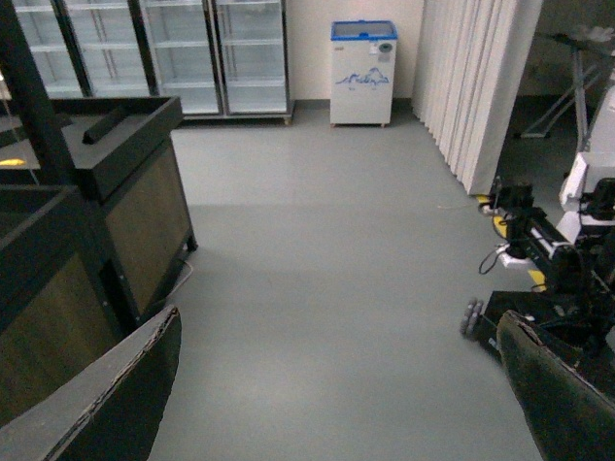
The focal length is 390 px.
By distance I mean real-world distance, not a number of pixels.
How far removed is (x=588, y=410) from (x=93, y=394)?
91mm

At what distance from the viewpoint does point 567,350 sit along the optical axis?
0.08 metres

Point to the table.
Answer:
[142,202]

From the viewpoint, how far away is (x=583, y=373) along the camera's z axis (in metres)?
0.07

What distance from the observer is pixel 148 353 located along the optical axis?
8.1 centimetres

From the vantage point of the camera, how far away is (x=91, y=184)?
971 millimetres

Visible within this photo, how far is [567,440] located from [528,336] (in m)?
0.02

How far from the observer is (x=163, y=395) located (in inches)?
3.49

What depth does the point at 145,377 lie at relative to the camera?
0.08 metres

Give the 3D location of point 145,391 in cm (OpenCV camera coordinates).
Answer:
(-3.4, 3.4, 8.1)

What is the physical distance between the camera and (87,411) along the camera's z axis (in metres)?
0.06

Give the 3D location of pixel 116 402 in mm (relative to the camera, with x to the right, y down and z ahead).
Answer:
(-36, 32, 71)

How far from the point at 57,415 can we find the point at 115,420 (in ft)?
0.04

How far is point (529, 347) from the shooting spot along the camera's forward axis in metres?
0.09

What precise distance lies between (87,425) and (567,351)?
9.3 cm
